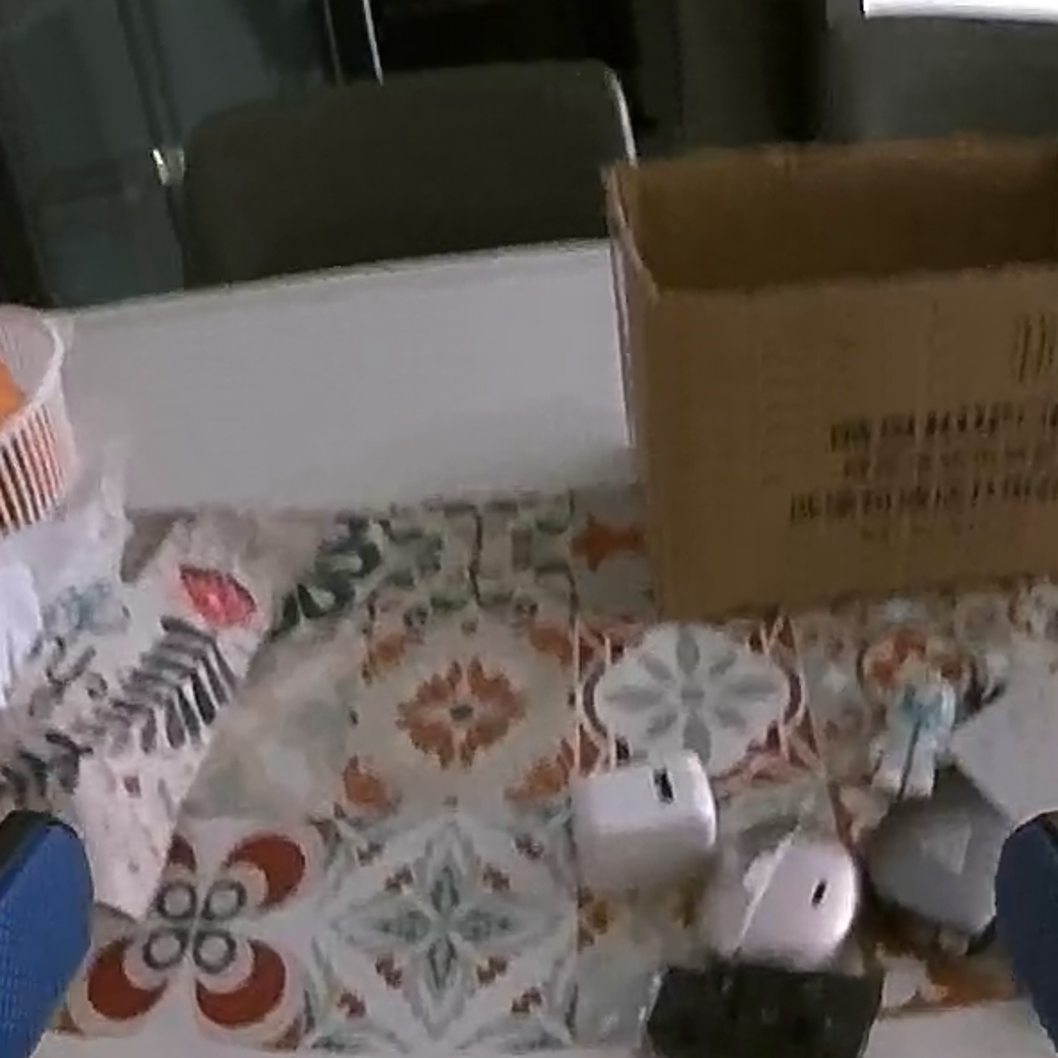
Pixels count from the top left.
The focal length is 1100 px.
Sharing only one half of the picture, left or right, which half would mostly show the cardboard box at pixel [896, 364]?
right
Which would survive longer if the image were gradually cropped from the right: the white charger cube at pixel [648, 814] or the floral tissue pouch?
the floral tissue pouch
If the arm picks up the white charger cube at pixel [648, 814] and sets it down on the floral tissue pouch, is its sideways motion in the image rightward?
no
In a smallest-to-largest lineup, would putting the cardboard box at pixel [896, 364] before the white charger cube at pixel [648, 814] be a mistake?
yes
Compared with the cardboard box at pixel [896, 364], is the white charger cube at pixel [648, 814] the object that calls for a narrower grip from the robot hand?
yes
